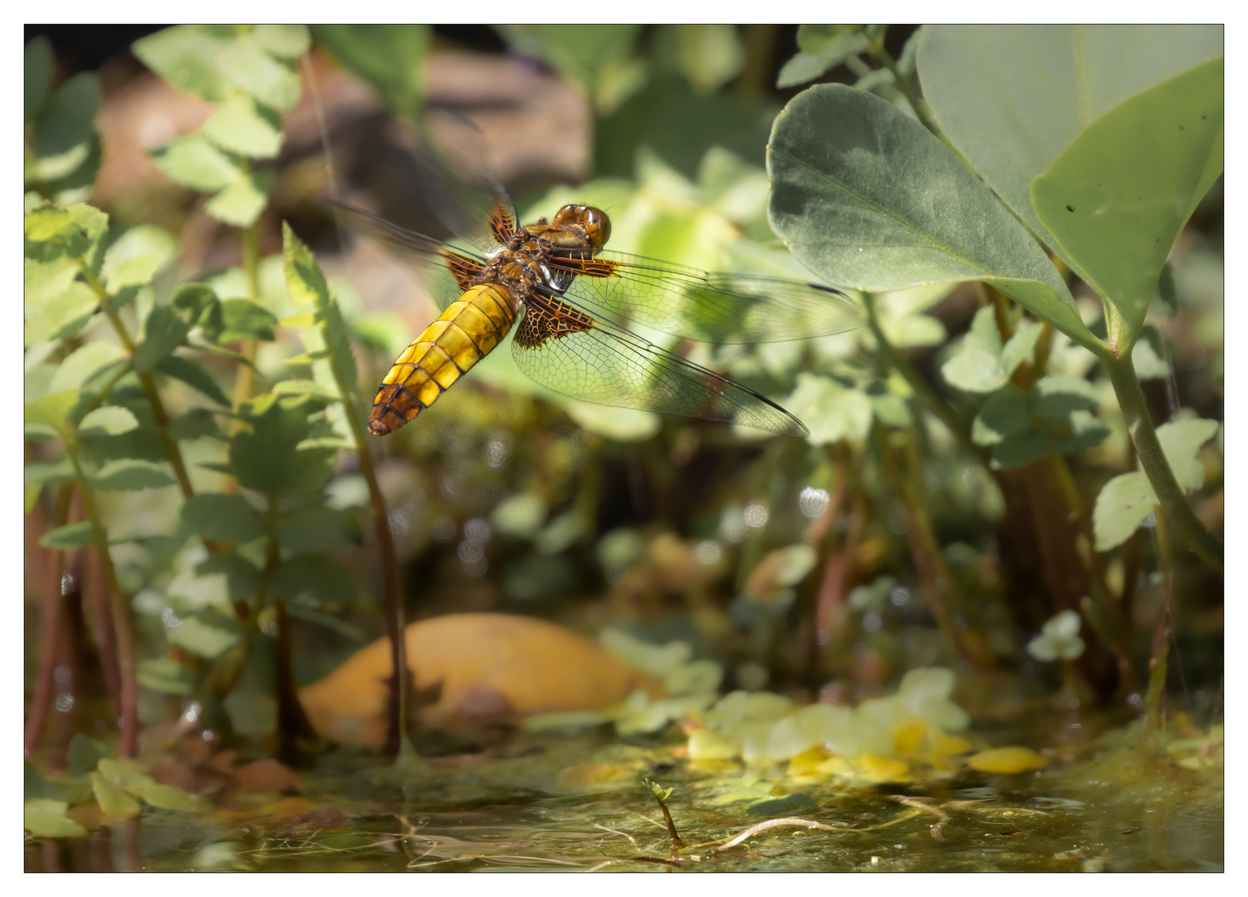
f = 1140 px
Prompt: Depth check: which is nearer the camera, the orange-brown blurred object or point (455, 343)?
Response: Point (455, 343).

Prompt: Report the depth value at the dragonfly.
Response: 14.5 centimeters.

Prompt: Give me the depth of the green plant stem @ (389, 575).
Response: 15.1 centimeters.

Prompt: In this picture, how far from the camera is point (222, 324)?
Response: 14.4 centimeters.

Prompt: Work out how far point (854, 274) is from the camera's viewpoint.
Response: 12.0 centimeters.

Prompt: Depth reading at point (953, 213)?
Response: 12.5 centimeters.

